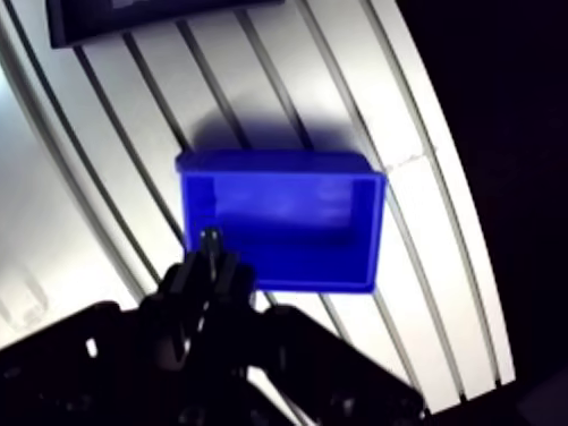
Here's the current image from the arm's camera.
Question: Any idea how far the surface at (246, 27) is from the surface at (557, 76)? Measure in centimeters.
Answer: 122.4 centimeters

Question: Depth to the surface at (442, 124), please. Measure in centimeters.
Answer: 36.7 centimeters

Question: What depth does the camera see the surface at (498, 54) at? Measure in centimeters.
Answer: 111.7 centimeters

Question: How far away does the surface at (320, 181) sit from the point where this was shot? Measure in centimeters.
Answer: 39.2 centimeters

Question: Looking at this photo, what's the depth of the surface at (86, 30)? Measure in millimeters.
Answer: 342 millimeters

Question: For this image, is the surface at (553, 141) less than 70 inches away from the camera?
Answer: yes

